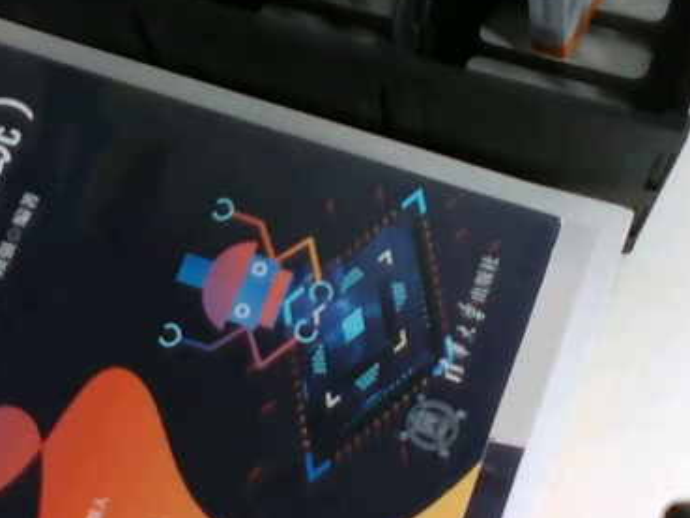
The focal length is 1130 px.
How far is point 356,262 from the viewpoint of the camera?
30.8cm

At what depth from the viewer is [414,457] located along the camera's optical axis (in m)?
0.289

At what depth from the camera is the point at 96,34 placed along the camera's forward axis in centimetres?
37.3

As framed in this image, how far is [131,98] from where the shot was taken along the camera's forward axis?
1.087ft

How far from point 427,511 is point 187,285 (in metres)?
0.089

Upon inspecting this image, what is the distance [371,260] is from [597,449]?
115mm

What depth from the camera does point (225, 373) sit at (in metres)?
0.301

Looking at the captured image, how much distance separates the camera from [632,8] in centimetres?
42.6

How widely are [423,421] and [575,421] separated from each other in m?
0.100

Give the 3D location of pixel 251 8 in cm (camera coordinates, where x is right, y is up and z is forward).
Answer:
(-3.5, 9.5, 43.1)

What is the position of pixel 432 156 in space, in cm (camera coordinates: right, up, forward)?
(2.7, 3.1, 34.6)

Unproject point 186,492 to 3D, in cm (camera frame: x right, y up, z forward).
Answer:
(-4.1, -6.0, 29.0)

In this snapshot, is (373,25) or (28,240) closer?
(28,240)

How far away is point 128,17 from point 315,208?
0.311 feet

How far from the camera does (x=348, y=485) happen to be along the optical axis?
288mm

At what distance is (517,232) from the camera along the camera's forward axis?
307 millimetres

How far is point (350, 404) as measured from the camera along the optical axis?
0.295 meters

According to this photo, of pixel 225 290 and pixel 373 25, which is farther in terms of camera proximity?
pixel 373 25

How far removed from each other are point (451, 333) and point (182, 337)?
0.072 meters

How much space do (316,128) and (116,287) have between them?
0.267 feet
